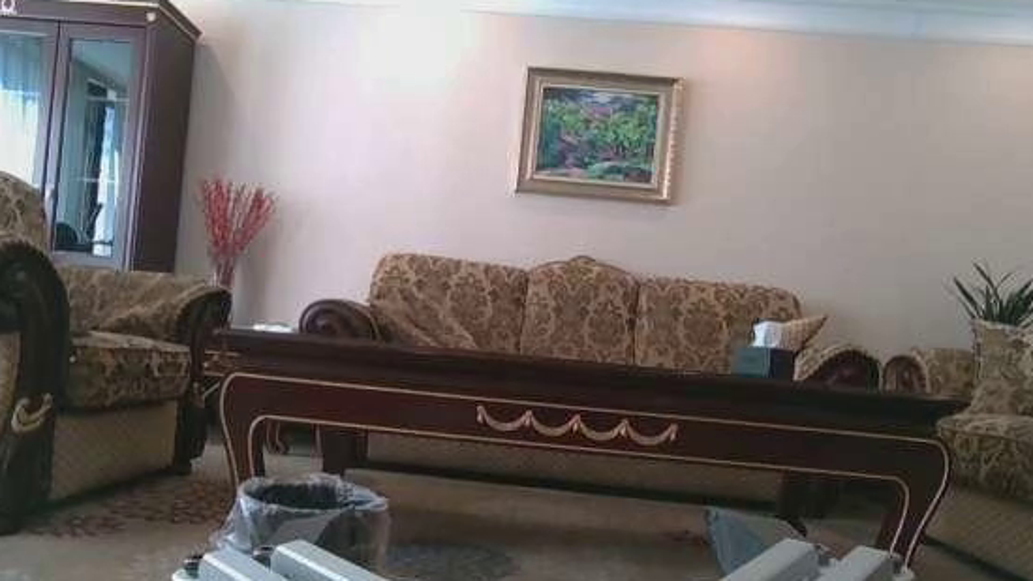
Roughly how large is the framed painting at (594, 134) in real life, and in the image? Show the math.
Actual span ≈ 75.8 cm
Edges: (525, 129), (675, 141)
Span in the image = √((675 − 525)² + (141 − 129)²) = 150 px
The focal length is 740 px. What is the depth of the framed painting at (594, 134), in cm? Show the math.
Depth = focal length × actual span / span in the image = 740 × 75.8 / 150 = 373.9 cm
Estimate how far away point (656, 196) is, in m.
3.698
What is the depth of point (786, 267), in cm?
365.5
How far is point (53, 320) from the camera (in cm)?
167.4
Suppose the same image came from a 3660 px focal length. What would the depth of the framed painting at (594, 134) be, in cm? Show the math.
Depth = focal length × actual span / span in the image = 3660 × 75.8 / 150 = 1849.5 cm
